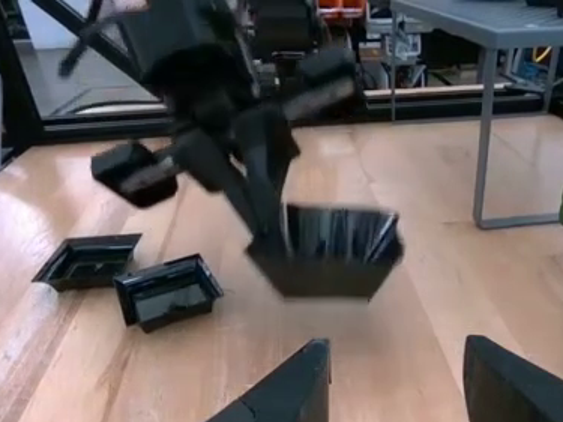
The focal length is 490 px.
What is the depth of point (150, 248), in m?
0.403
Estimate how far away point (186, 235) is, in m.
0.422
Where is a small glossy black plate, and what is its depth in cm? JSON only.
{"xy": [89, 260], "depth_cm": 37.0}
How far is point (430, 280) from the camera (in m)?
0.355
